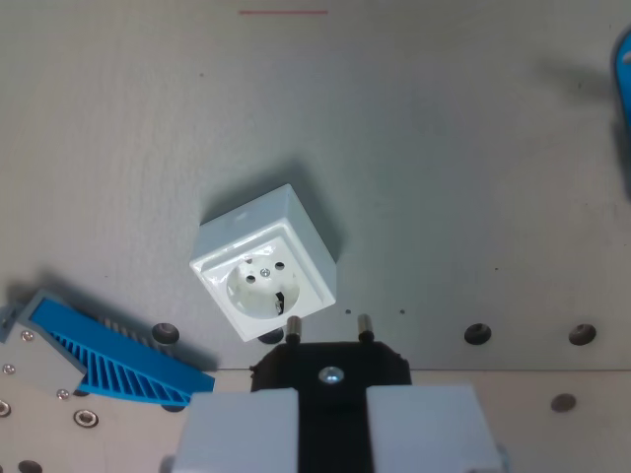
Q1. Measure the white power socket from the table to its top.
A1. 50 mm

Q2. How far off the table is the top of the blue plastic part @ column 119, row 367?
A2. 35 mm

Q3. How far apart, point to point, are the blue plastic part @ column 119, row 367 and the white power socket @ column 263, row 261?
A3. 124 mm

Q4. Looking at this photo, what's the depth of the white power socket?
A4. 329 mm

